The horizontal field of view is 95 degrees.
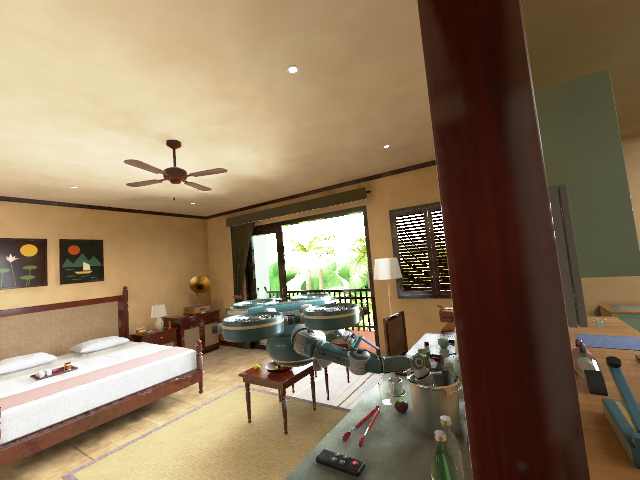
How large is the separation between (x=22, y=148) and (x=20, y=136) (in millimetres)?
291

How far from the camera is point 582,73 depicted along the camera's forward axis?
1.747 metres

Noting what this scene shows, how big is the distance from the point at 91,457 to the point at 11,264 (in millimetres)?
2950

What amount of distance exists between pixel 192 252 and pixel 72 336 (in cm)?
240.5

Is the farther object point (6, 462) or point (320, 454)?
point (6, 462)

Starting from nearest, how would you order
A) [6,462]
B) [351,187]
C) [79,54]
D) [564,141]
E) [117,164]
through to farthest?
1. [564,141]
2. [79,54]
3. [6,462]
4. [117,164]
5. [351,187]

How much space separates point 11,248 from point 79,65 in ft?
12.332

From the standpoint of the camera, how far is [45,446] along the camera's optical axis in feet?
8.335

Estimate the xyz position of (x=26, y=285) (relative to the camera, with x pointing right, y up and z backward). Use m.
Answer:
(-4.025, -0.624, -4.031)

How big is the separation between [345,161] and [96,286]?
14.451 feet

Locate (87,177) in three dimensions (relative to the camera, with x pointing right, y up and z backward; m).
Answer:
(-2.763, 0.743, -3.493)

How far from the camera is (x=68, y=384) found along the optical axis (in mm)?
2946

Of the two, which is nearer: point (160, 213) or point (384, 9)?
point (384, 9)

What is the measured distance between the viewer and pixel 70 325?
4.349 metres

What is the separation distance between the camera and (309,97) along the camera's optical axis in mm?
2204

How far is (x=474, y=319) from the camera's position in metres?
0.479

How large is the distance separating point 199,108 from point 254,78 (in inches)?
22.48

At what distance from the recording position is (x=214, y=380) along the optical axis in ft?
13.937

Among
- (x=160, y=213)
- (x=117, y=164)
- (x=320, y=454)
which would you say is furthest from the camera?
(x=160, y=213)

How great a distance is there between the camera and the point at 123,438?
2.904 metres

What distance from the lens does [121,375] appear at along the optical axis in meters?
3.143

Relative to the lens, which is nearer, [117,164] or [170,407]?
[117,164]

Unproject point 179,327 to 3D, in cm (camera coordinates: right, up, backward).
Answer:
(-253.1, -157.6, -529.5)
